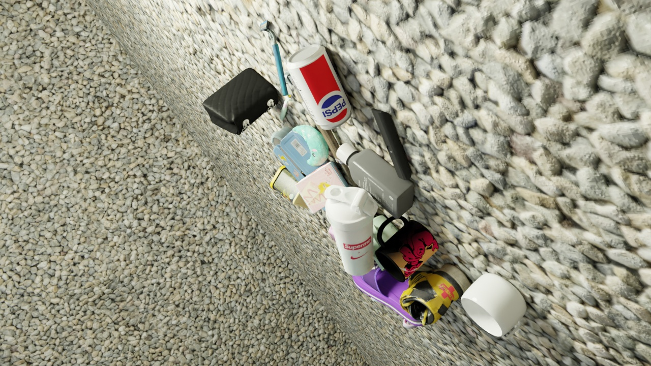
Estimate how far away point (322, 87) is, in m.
0.759
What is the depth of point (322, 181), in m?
1.020
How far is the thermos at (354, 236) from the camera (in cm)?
94.1
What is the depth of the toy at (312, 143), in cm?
106.1
